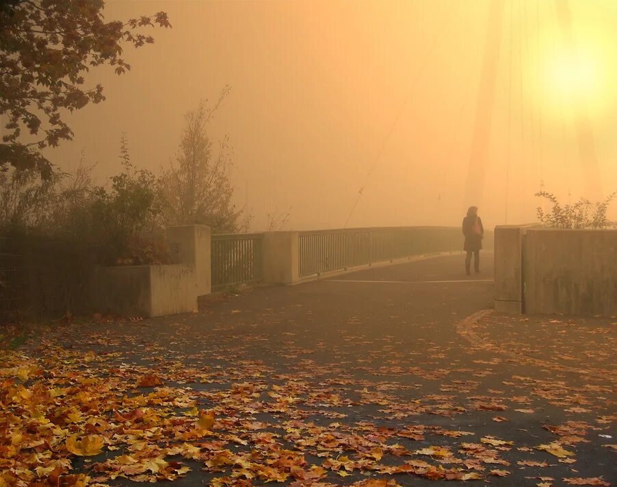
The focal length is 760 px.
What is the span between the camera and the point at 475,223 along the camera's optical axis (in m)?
24.5

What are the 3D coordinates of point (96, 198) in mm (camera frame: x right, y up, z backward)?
(-4681, 983, -16781)

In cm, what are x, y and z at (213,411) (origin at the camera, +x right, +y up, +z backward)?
(-91, -161, -724)

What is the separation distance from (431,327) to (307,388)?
5313 millimetres

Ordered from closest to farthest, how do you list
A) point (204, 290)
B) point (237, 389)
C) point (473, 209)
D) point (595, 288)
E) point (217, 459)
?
point (217, 459)
point (237, 389)
point (595, 288)
point (204, 290)
point (473, 209)

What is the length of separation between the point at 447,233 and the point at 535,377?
3331 centimetres

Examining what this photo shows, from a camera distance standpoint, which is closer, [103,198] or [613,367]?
[613,367]

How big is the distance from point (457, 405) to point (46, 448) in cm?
391

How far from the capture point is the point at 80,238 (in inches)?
599

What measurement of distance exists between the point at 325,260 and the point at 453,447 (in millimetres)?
18299

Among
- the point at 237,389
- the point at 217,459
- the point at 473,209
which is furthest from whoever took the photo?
the point at 473,209

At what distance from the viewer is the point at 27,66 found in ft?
44.9

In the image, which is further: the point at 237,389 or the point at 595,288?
the point at 595,288

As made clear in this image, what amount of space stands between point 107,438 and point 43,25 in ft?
37.2

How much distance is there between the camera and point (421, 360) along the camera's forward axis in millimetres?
10227

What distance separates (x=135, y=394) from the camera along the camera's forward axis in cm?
805

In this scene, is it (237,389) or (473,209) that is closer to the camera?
(237,389)

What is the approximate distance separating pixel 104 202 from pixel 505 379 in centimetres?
984

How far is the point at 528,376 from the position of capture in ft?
29.9

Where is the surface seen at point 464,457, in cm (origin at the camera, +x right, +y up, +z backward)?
(119, -162, -577)

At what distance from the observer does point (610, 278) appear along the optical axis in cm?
1389

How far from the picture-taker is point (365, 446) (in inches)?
237

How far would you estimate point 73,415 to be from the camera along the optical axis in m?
6.66
